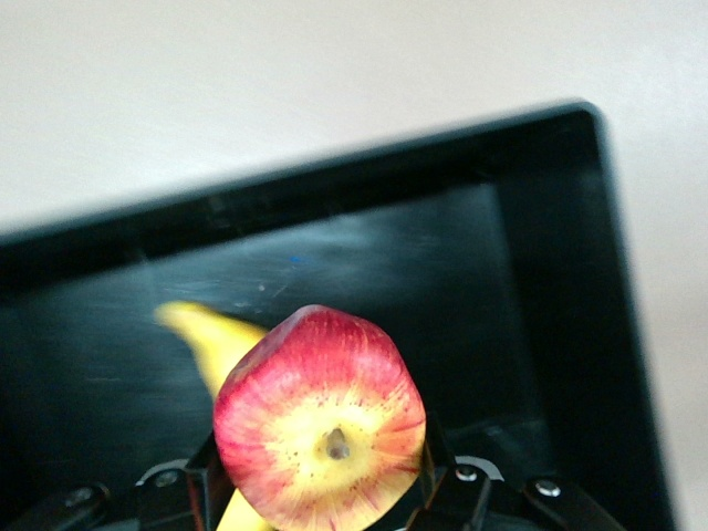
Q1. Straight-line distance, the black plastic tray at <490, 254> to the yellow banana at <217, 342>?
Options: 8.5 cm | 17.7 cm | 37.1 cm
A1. 17.7 cm

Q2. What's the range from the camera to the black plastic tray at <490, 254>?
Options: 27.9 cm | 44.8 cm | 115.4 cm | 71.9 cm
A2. 27.9 cm

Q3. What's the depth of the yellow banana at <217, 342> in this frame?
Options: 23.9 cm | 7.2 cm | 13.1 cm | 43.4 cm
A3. 23.9 cm

